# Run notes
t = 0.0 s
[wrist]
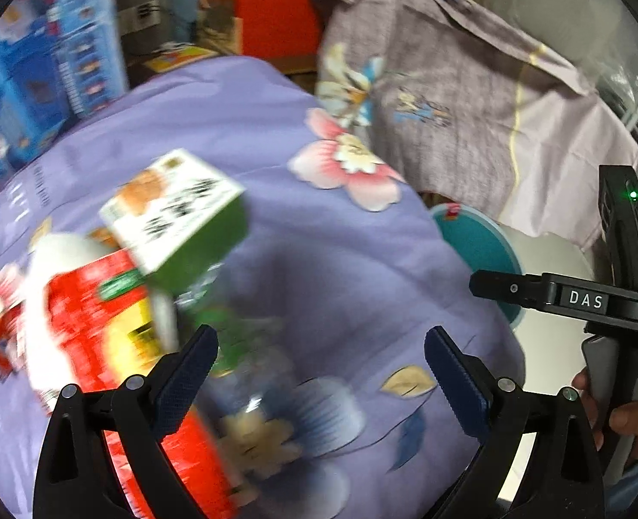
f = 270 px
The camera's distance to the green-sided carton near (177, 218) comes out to 171 mm.
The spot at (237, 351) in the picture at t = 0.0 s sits 165 mm from the camera.
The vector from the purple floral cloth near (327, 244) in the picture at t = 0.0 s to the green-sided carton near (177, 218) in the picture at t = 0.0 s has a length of 135 mm.
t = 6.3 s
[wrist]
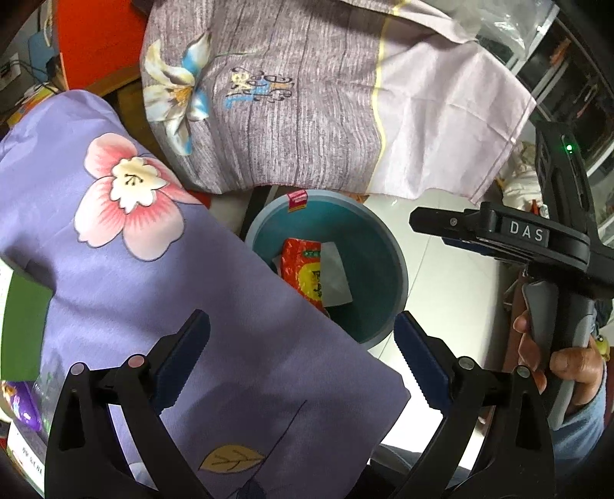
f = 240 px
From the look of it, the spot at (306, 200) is 338 mm from the camera.
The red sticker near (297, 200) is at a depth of 330 mm.
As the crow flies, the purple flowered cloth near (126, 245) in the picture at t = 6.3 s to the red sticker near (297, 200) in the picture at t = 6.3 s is 232 mm.
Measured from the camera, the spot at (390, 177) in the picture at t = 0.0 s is 291 mm away.
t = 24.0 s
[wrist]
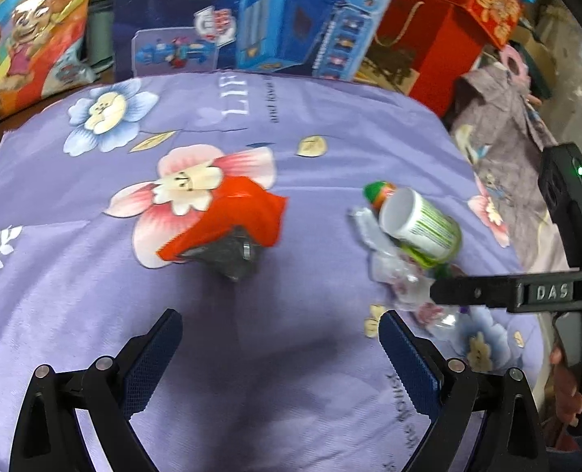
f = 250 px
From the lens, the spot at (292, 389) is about 147 mm away.
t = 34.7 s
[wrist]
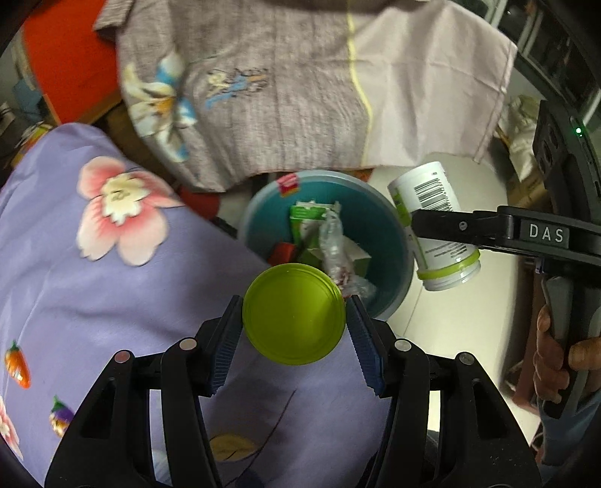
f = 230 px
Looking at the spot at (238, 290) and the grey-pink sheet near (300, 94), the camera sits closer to the spot at (238, 290).
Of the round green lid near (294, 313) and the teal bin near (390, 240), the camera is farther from the teal bin.
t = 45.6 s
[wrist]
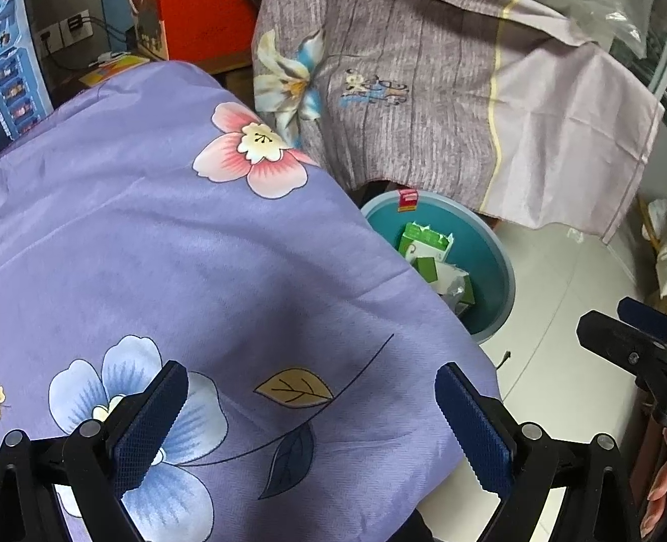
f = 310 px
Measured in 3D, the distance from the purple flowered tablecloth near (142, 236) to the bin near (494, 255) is 440 mm.
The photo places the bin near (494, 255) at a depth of 405 mm.
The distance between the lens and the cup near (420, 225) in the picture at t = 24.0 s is 204 mm.
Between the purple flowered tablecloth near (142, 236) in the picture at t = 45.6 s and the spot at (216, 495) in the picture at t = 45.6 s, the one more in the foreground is the spot at (216, 495) in the picture at t = 45.6 s.
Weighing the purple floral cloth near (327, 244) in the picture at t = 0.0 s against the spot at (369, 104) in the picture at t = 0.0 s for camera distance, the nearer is the purple floral cloth near (327, 244) in the picture at t = 0.0 s.
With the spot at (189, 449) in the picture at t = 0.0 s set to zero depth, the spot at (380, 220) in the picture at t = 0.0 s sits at 154 mm.
